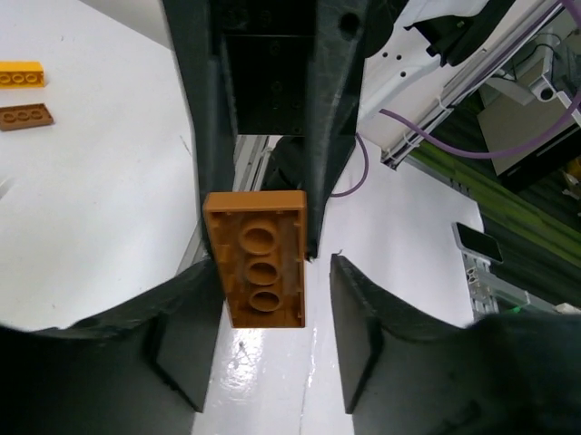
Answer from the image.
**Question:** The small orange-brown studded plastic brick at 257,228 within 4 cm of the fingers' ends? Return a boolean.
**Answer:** true

